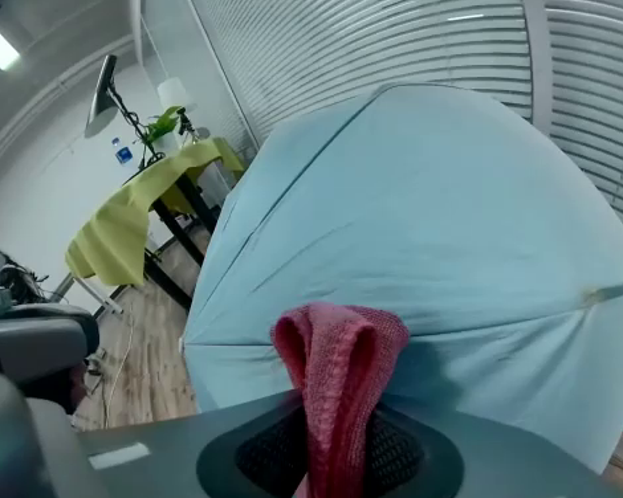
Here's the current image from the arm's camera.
[request] does the camera sit more than 30 millimeters from the cloth at x=337, y=382
[reply] yes
[request] Is point x=439, y=256 less than 60 millimeters out from the lens?
[reply] no
[request] Which is closest to the camera between point x=292, y=211 and the umbrella at x=440, y=236?
[reply] umbrella at x=440, y=236
[request] Straight-line distance, the cloth at x=337, y=382 to point x=180, y=384, in mm? Digits only.
[reply] 1188
[request] Which is closer to where the photo was taken from, point x=297, y=217 or point x=167, y=303?
[reply] point x=297, y=217
[request] Could you estimate how far point x=170, y=380 is from the camera, in mm? Digits only.
[reply] 840
[request] How far apart are the umbrella at x=440, y=236 and point x=170, y=380 in real space, point to point, in mm? Digits only.
[reply] 1331
[request] depth check: point x=194, y=186 beyond point x=180, y=384?
[reply] yes
